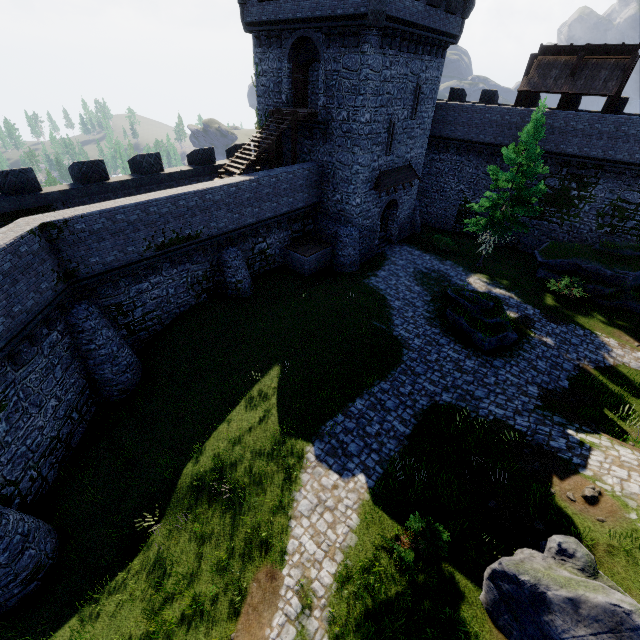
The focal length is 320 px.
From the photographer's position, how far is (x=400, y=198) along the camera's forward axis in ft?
87.9

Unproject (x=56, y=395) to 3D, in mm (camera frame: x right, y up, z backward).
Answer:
(-11071, -3172, -13445)

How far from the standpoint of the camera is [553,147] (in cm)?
2442

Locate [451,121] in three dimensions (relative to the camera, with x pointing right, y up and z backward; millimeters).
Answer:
(11519, 17388, -28031)

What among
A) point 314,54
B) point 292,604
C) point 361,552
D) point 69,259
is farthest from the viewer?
point 314,54

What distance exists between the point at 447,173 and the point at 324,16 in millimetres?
17840

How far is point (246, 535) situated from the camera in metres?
10.6

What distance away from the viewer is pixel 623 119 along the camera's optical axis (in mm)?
21516

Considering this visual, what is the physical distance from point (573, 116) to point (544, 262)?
10495 millimetres

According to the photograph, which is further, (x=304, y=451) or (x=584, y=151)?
(x=584, y=151)

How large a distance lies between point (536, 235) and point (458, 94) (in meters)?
15.4

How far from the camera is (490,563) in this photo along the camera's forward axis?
9391mm

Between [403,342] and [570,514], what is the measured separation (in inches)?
381

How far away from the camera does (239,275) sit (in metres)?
20.0

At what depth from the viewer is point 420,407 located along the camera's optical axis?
45.7ft

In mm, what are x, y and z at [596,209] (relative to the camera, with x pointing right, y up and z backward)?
(21399, 8552, -24766)

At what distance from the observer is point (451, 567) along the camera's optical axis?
9375 mm

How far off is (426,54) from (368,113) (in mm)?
6889

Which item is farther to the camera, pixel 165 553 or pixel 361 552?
pixel 165 553

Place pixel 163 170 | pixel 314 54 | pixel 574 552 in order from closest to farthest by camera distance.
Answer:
pixel 574 552
pixel 163 170
pixel 314 54

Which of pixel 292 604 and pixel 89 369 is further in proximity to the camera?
pixel 89 369

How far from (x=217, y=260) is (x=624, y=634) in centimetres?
2064

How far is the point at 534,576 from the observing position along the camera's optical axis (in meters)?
7.71
